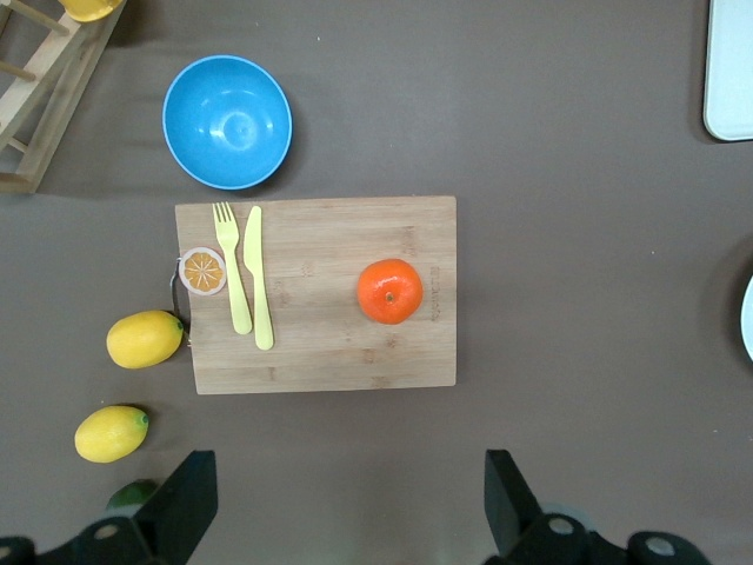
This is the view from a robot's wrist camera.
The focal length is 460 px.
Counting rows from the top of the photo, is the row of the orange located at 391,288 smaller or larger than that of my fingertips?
The row number is smaller for the orange located at 391,288.
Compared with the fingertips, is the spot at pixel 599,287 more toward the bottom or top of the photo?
The spot at pixel 599,287 is closer to the top edge than the fingertips.
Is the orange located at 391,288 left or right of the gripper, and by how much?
Just about 2.2 cm right.
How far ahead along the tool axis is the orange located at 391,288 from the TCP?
33.5 cm in the pointing direction.
